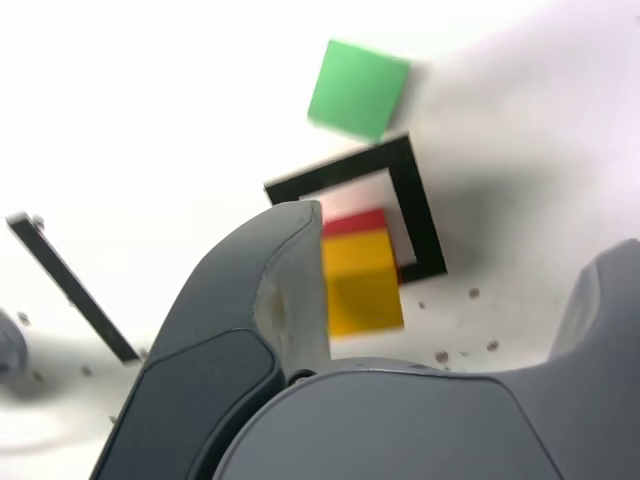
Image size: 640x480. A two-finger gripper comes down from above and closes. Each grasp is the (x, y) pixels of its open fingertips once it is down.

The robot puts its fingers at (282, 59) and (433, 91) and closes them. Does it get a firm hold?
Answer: Yes

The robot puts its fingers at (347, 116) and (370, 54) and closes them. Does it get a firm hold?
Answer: No

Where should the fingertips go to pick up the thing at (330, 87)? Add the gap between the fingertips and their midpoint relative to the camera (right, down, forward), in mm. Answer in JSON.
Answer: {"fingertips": [[300, 66], [407, 103]], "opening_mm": 62, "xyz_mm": [21, -86, 215]}

